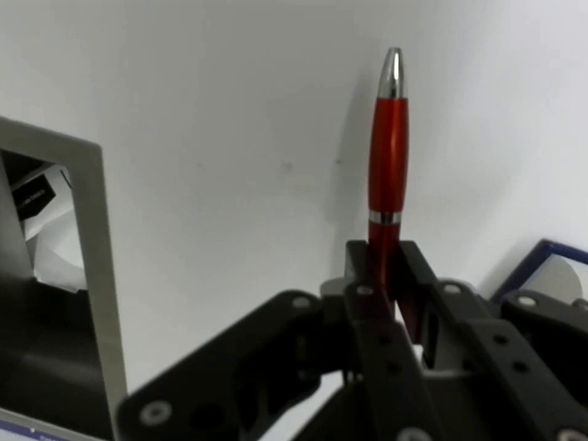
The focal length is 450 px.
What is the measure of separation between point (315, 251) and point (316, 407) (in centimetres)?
14.2

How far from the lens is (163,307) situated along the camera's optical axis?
27.9 cm

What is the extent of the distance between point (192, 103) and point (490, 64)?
116 mm

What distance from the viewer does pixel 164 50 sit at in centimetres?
17.8

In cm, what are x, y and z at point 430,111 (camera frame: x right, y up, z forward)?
(5.2, 4.1, 17.0)

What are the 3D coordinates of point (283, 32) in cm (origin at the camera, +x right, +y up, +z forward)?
(-0.4, 6.9, 16.4)

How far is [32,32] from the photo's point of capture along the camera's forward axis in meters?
0.186

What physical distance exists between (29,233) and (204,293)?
258 mm

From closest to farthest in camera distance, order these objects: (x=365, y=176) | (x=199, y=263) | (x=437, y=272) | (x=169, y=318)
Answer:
1. (x=365, y=176)
2. (x=437, y=272)
3. (x=199, y=263)
4. (x=169, y=318)

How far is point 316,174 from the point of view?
0.198 metres

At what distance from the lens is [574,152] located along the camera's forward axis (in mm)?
168

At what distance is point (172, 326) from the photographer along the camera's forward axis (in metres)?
0.288

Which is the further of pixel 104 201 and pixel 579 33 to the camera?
pixel 104 201

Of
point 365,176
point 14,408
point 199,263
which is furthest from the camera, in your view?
point 14,408

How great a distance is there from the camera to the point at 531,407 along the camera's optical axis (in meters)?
0.075

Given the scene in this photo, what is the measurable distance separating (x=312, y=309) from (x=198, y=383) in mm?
37

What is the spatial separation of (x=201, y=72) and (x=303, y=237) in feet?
0.294

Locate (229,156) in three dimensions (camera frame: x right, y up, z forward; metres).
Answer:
(-0.029, 0.029, 0.202)

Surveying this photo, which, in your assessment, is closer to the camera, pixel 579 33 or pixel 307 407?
pixel 579 33

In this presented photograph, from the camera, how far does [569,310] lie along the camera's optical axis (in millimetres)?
115

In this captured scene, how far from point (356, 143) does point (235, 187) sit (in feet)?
0.201

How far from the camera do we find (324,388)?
0.966 feet

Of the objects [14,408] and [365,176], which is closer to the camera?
[365,176]
